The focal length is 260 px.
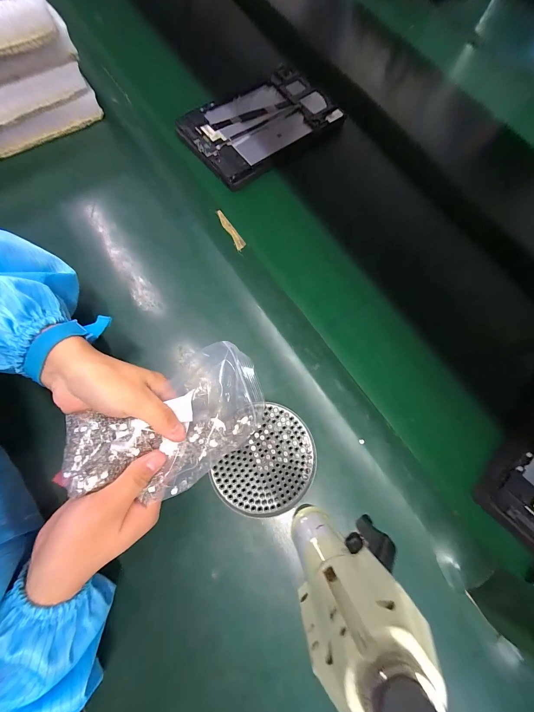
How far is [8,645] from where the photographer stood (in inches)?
6.67

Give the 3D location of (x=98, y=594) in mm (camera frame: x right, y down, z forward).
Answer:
(-137, 193, 215)

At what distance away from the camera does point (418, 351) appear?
0.410 meters

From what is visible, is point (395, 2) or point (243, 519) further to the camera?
point (395, 2)

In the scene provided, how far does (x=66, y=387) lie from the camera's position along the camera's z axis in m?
0.222

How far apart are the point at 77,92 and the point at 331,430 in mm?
573

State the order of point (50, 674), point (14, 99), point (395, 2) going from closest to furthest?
point (50, 674)
point (14, 99)
point (395, 2)

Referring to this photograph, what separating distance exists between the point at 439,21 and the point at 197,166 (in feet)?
2.141

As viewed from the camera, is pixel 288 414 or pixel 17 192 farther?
pixel 17 192

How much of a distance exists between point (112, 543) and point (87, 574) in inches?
1.11

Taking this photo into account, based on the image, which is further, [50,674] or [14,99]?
[14,99]

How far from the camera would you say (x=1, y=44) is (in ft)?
0.976

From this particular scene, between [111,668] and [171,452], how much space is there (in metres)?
0.198

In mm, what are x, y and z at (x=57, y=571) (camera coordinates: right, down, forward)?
(-144, 148, 182)

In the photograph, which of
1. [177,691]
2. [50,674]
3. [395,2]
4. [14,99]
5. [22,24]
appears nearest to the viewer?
[50,674]

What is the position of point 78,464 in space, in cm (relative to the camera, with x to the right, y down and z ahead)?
(-14.5, 8.3, 20.3)

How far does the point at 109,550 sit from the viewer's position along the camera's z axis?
197 millimetres

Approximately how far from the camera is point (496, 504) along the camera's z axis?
281 mm

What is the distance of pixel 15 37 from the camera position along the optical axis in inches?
11.72

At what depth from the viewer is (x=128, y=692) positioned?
237 mm

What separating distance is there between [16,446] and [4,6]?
47.7 cm

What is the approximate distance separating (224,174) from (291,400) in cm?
33.7

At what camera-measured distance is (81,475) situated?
204mm
